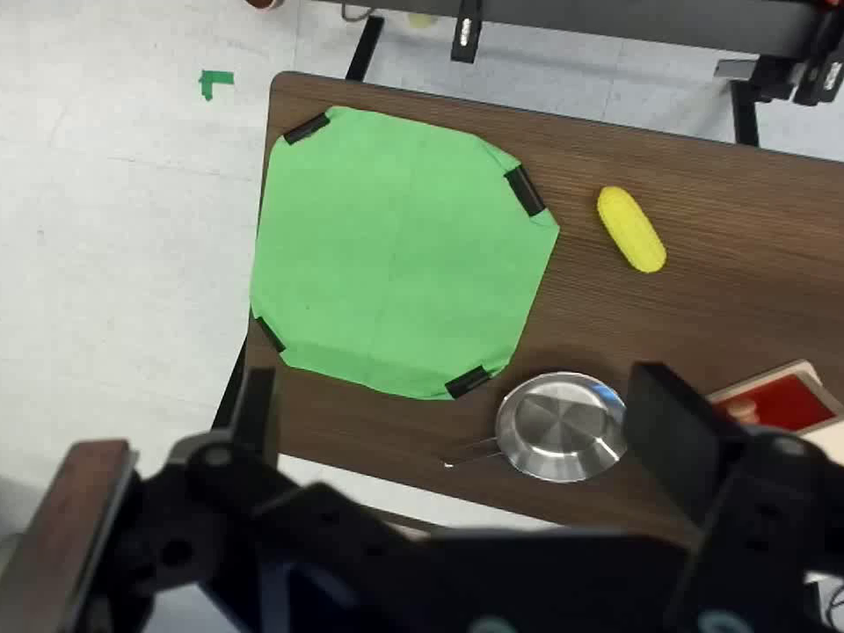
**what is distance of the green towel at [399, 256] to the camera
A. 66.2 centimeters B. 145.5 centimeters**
A

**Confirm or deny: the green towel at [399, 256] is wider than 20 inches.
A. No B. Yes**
A

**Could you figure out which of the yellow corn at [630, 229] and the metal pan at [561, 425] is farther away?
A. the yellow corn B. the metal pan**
B

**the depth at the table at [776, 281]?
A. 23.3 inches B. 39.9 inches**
A

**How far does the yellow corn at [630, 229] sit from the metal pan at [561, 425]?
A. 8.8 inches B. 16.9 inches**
A

